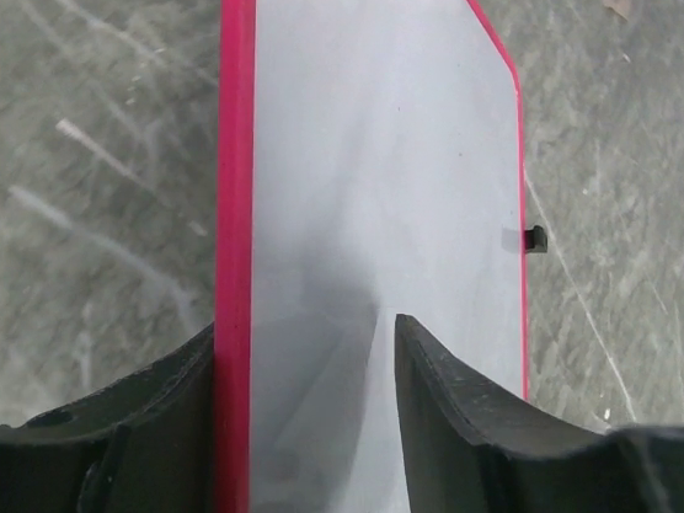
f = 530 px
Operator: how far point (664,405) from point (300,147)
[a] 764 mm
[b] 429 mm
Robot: b
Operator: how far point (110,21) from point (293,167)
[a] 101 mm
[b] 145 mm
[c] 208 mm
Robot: c
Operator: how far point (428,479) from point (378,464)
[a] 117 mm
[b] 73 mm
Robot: b
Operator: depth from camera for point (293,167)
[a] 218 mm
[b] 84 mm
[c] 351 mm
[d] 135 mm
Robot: d
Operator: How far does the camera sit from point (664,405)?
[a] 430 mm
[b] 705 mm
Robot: a
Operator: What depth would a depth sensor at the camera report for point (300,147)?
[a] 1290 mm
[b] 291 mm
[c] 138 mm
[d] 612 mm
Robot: c
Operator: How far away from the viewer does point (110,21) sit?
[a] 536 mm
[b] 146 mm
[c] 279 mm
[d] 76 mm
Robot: c
